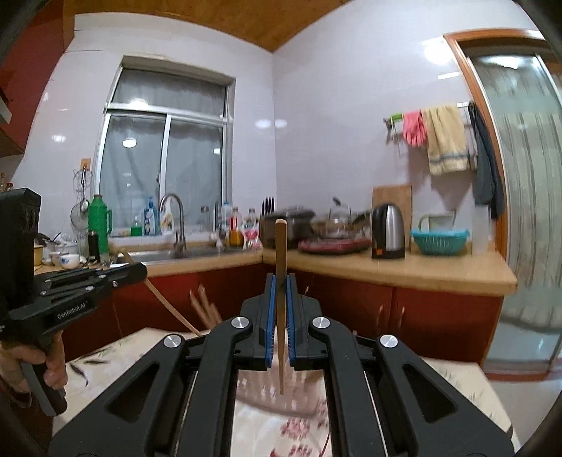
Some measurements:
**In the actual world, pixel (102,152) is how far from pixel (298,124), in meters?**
approx 1.584 meters

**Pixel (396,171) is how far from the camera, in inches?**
The camera is 43.3 inches from pixel (396,171).

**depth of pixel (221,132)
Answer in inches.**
71.2 inches, roughly.

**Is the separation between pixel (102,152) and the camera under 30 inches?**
No

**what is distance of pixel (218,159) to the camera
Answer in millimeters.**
Somewhere near 1795 millimeters.

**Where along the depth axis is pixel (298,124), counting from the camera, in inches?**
About 66.9 inches.

